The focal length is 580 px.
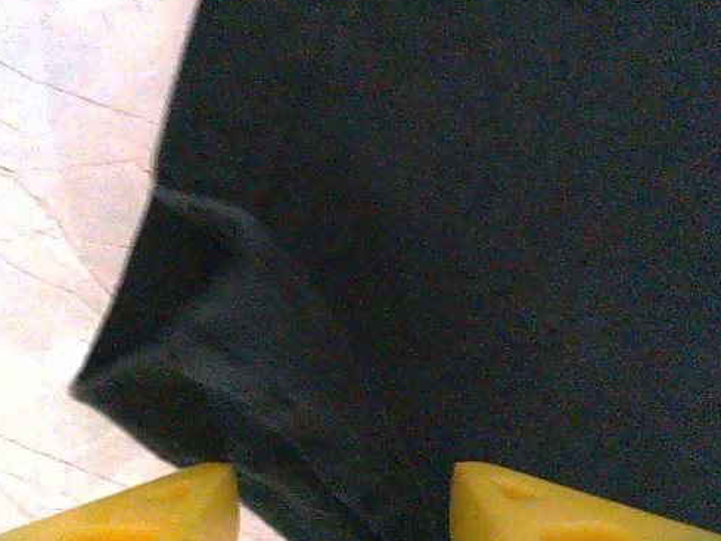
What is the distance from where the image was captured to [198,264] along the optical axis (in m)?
0.11

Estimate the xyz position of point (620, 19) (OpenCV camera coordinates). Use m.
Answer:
(0.050, -0.048, 0.113)

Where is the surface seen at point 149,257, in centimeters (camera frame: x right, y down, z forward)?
(-4.0, -0.3, 10.8)

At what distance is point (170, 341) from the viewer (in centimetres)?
10.2

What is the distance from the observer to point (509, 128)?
112mm

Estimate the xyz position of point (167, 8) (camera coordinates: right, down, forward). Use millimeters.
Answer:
(-36, -49, 107)

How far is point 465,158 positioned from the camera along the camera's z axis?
0.365 feet

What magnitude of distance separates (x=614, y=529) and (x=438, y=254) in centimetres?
5.7

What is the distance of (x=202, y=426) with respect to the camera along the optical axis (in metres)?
0.10

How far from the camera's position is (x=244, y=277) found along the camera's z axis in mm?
105

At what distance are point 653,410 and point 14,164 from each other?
0.14 m

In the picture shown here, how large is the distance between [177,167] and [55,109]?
2.6 centimetres

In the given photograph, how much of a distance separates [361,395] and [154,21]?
8.1 cm

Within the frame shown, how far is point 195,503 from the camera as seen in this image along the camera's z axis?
2.90 inches

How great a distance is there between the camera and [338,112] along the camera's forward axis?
0.356 feet

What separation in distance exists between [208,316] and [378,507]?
0.05 m

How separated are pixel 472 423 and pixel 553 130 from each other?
0.195 ft

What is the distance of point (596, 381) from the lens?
11.7 centimetres
